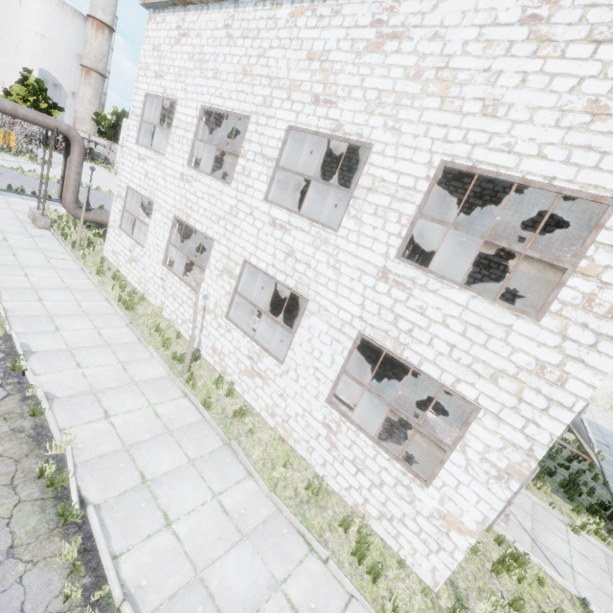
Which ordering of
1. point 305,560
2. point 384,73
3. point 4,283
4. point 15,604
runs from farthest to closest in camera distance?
point 4,283
point 384,73
point 305,560
point 15,604

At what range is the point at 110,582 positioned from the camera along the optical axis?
4.54m

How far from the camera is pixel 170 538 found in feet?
17.8

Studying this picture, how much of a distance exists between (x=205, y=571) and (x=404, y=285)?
251 inches

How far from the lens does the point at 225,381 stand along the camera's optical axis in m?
10.1

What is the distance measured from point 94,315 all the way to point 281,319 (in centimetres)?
806

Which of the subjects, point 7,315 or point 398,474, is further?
point 7,315

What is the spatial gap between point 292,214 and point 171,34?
9948mm

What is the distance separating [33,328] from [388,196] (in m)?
10.5

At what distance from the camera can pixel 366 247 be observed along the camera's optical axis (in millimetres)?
7129

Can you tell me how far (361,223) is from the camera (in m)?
7.19

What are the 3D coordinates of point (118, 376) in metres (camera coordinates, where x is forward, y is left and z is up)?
(8.48, 5.21, -1.95)

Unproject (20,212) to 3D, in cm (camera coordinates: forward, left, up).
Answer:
(1703, 1589, 524)

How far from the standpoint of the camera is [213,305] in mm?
10578

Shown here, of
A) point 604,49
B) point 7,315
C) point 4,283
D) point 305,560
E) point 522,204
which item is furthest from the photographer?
point 522,204

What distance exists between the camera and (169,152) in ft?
39.7

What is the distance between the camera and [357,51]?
7191 mm

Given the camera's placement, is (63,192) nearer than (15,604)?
No

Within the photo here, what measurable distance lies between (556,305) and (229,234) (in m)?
8.61

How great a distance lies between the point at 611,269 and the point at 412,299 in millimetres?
3059

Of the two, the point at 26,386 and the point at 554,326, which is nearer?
the point at 554,326

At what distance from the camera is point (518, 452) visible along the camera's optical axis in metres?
5.44

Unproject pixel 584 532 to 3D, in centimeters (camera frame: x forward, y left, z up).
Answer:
(968, -879, -712)
